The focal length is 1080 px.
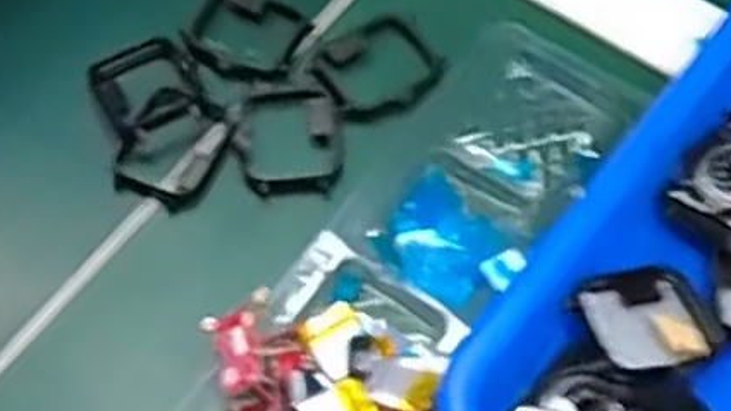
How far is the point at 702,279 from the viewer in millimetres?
361

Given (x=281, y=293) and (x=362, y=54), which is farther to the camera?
(x=362, y=54)

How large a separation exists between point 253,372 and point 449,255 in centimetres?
8.6

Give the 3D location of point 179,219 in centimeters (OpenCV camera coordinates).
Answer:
(-6.8, 0.5, 39.1)

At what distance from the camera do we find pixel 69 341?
0.373 m

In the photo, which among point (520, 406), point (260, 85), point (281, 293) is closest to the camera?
point (520, 406)

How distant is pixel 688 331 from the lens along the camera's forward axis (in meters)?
0.346

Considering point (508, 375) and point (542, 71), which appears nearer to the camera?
point (508, 375)

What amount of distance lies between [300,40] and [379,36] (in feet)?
0.102

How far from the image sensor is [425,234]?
0.380m

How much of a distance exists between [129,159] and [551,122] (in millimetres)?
158

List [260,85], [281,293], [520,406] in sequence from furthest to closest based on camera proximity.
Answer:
1. [260,85]
2. [281,293]
3. [520,406]

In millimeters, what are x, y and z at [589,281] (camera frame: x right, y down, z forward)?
(71, 24, 347)

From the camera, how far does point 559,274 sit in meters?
0.339

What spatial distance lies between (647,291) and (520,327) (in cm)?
5.1

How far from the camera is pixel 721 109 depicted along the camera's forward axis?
0.382m

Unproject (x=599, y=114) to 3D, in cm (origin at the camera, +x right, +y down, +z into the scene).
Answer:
(8.8, -3.4, 41.2)

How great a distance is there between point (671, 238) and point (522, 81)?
8.6 centimetres

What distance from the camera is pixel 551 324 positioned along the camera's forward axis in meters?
0.340

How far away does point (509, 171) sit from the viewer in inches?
15.68

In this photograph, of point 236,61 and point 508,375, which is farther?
point 236,61

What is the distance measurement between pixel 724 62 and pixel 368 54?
0.129 metres

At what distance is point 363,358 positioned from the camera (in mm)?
336
